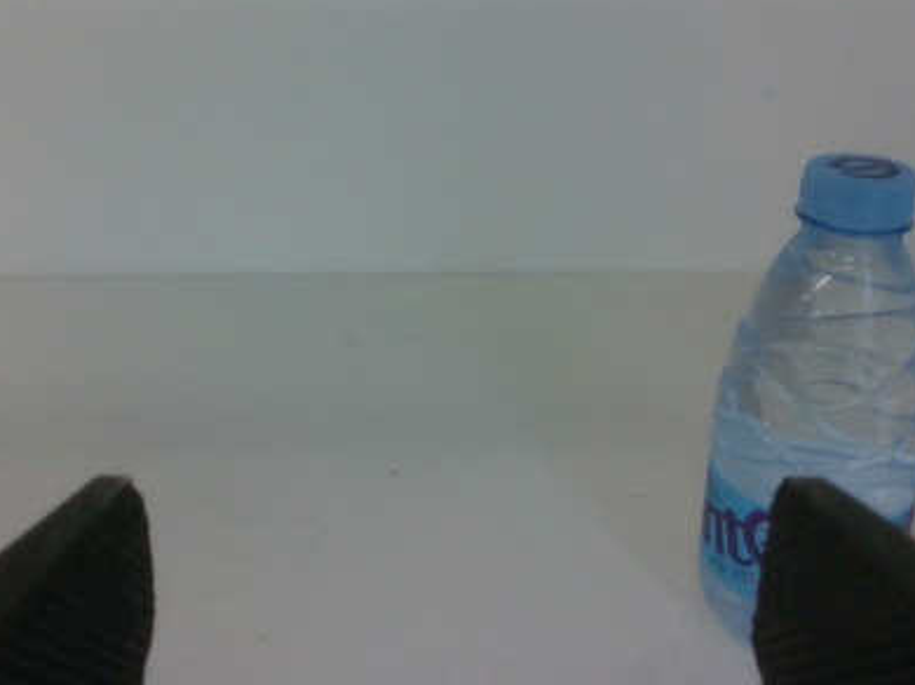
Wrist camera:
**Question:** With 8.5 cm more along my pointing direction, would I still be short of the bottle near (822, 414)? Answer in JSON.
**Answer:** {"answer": true}

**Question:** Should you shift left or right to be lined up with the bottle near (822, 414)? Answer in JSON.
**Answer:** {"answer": "right"}

